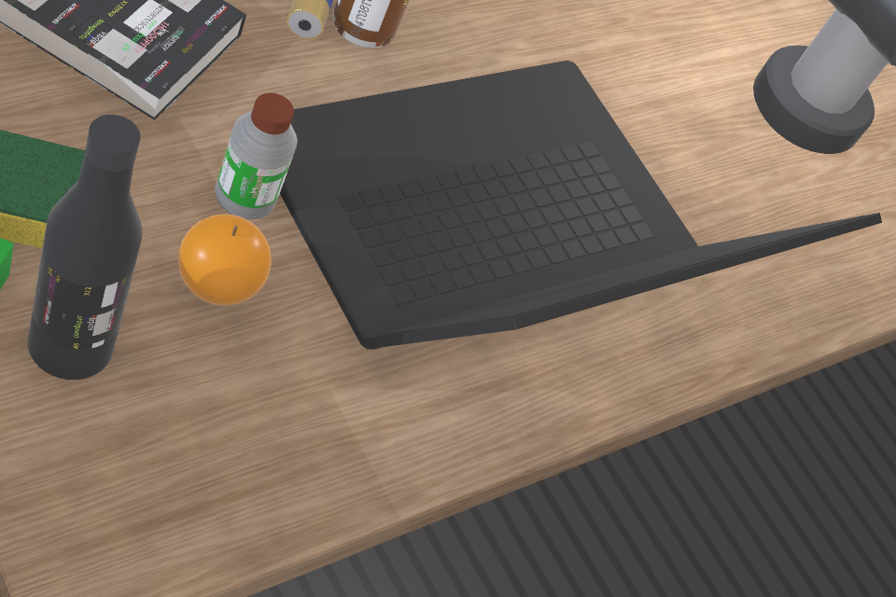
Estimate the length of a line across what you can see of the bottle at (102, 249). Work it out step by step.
Actual size: about 5.8 cm
Endpoints: (45, 235), (136, 258)
Apparent size = sqrt((136 - 45)^2 + (258 - 235)^2) = 94 px
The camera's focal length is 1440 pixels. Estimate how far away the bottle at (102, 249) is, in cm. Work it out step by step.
Distance = focal length * actual size / apparent size = 1440 * 5.8 / 94 = 88.9 cm
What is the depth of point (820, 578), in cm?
201.7
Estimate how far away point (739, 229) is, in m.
1.319
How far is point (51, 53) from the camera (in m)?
1.178
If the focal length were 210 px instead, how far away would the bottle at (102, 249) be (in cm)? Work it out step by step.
Distance = focal length * actual size / apparent size = 210 * 5.8 / 94 = 13.0 cm
